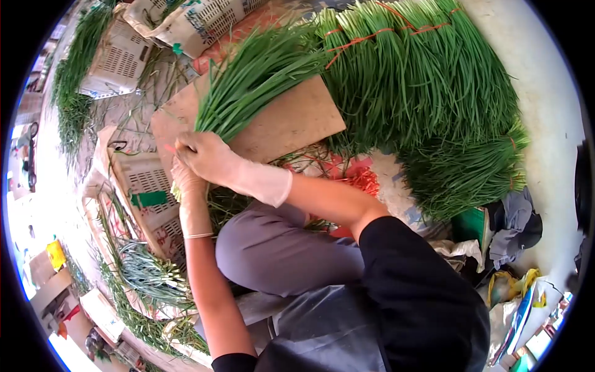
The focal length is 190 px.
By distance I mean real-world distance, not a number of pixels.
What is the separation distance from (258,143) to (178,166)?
0.616 feet

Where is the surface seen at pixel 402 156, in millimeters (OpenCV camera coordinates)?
(451, -143, 746)

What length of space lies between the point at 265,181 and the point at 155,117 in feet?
1.458

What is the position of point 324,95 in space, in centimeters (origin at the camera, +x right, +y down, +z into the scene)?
(5.8, -22.1, 41.1)

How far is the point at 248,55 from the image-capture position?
30.6 cm

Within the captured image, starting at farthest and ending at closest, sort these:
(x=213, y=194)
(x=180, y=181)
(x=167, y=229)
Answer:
1. (x=213, y=194)
2. (x=167, y=229)
3. (x=180, y=181)

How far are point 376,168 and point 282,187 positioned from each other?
611 mm

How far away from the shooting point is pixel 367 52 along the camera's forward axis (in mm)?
447

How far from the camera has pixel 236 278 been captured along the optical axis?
0.262m

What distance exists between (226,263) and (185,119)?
38.5 centimetres

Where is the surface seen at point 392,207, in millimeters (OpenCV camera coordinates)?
(431, 86, 810)

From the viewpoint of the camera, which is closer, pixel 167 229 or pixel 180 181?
pixel 180 181

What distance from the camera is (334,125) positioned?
16.57 inches

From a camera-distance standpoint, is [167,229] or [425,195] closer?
[167,229]

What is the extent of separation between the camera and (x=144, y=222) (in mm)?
442

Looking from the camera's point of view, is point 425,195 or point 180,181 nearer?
point 180,181

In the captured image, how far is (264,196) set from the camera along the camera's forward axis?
0.276 meters

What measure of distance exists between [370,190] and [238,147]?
1.717 feet

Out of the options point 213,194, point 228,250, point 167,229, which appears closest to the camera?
point 228,250

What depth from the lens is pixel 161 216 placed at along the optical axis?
0.544 meters

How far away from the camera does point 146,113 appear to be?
2.226 ft

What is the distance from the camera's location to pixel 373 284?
20.9cm

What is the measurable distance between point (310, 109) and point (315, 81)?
0.074 meters
